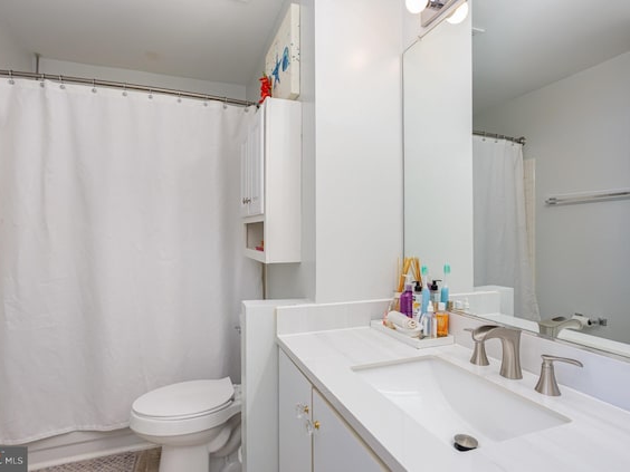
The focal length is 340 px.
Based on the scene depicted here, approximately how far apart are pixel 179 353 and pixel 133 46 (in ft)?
6.37

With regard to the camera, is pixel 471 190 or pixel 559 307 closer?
pixel 559 307

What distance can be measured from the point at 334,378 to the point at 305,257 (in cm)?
62

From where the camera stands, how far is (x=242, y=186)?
1.74 m

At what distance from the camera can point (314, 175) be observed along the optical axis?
4.34ft

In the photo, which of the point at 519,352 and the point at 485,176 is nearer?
the point at 519,352

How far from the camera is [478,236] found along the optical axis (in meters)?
1.17

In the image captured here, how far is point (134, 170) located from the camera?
1801 millimetres

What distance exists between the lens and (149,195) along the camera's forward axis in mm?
1820

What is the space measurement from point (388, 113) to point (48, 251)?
175cm

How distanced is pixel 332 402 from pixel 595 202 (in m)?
0.80

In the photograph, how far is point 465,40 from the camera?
121cm

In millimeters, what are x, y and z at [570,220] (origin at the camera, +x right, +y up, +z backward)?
(658, 40, -890)

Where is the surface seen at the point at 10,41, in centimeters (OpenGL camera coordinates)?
(-181, 115, -198)

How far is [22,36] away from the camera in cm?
202

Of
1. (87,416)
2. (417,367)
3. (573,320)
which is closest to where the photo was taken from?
(573,320)

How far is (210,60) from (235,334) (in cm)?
186

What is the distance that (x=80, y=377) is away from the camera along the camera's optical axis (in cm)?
172

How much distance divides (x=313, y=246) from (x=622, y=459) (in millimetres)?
977

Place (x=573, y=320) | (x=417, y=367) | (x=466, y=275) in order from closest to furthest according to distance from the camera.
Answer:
(x=573, y=320)
(x=417, y=367)
(x=466, y=275)

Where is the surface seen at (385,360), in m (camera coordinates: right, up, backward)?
(0.21, -0.37, -1.01)

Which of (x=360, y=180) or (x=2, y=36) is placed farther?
(x=2, y=36)

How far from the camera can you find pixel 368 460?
0.63 metres
